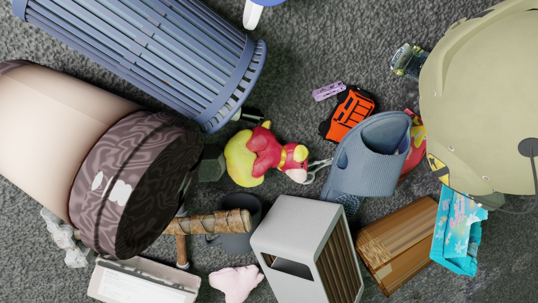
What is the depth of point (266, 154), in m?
0.57
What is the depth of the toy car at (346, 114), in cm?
60.2
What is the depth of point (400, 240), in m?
0.66
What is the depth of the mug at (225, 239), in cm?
64.7
